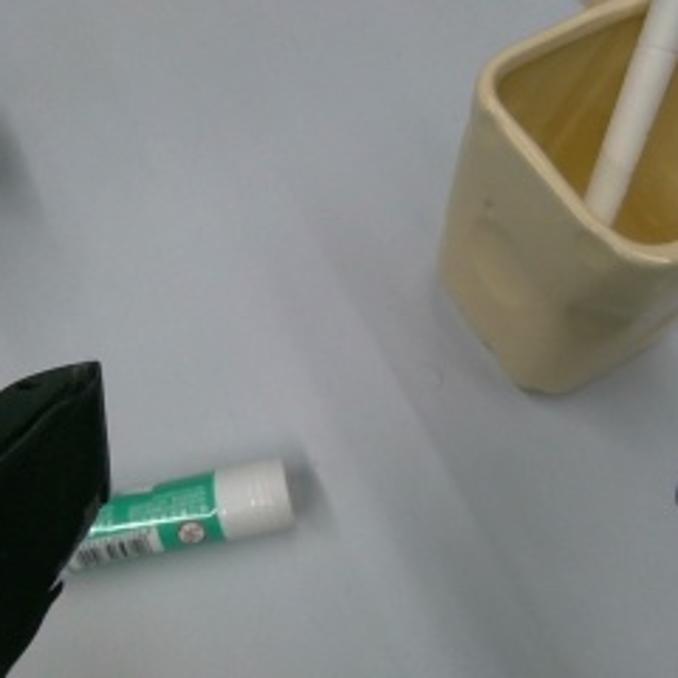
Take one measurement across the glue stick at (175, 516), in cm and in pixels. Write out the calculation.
Actual span ≈ 2.3 cm
Edge pixels: (169, 485), (182, 549)
Apparent span = √((182 − 169)² + (549 − 485)²) = 65 px
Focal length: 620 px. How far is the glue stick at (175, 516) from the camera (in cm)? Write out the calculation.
Depth = focal length × actual span ÷ apparent span = 620 × 2.3 ÷ 65 = 21.9 cm
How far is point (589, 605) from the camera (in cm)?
21.5
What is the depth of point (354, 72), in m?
0.33
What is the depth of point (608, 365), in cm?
23.3
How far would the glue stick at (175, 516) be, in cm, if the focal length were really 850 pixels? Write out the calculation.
Depth = focal length × actual span ÷ apparent span = 850 × 2.3 ÷ 65 = 30.1 cm
